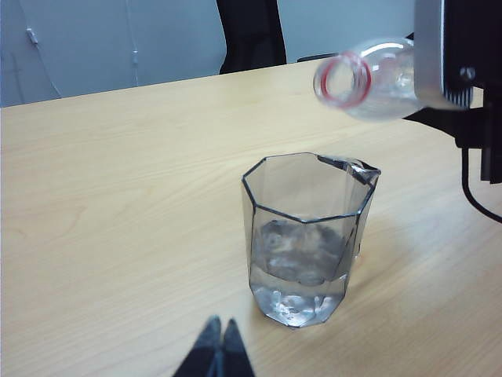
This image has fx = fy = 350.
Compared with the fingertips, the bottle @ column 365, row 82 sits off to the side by 7.5 centimeters to the right.
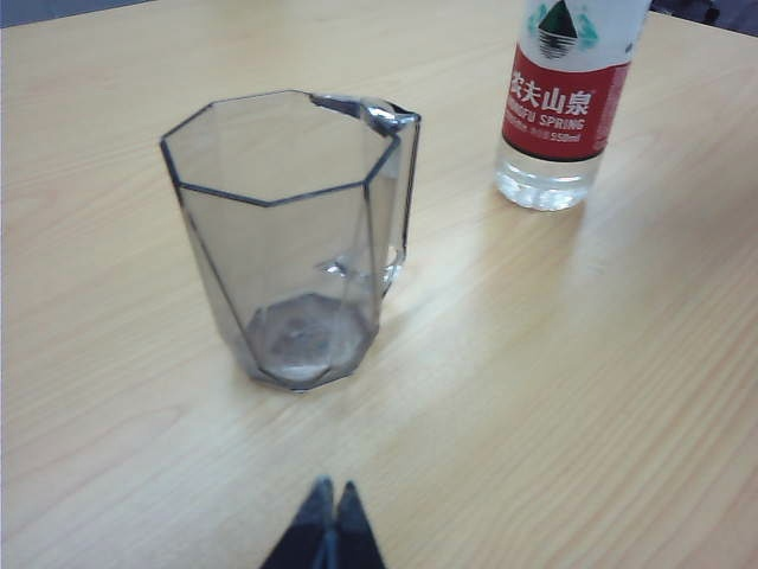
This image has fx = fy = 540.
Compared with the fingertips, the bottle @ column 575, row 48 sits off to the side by 10.2 centimeters to the right.
